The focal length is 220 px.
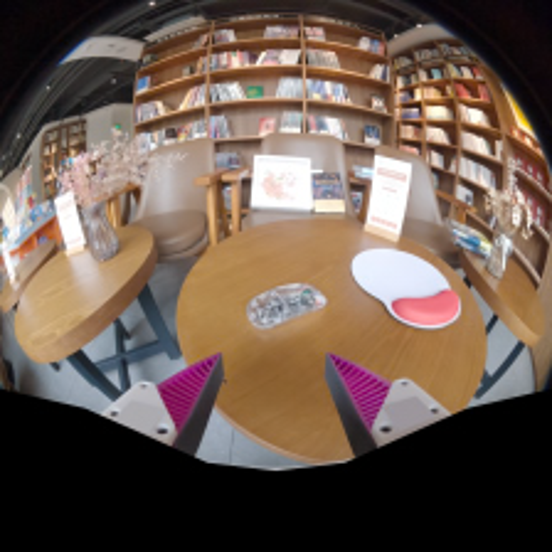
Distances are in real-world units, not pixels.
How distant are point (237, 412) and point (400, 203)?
0.573 metres

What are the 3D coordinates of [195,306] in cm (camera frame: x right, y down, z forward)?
(-12.4, 4.9, 31.6)

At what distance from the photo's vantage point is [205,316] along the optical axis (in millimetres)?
299

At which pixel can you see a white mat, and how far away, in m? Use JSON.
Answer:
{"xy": [402, 279], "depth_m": 0.377}

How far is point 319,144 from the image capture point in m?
1.004

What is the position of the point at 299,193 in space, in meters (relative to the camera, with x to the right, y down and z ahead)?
(0.113, -0.400, 1.003)

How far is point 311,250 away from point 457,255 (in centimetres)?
81.0

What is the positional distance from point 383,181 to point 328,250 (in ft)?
0.835

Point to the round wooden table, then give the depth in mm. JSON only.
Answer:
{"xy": [296, 370], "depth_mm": 229}

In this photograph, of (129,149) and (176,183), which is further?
(176,183)

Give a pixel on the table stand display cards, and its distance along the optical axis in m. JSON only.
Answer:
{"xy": [284, 181], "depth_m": 1.001}

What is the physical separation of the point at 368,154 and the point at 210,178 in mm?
2003

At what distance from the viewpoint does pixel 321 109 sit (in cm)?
165.0

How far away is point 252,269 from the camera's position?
400 mm

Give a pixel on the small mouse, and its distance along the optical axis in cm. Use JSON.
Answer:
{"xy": [284, 306], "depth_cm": 29.3}

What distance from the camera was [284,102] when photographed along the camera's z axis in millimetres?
1502

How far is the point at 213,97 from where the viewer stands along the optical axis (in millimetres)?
1374

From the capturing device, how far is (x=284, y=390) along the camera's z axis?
20.8cm

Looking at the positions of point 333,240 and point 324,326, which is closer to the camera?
point 324,326

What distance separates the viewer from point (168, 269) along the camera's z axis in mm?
1401

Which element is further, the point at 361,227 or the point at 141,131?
the point at 141,131
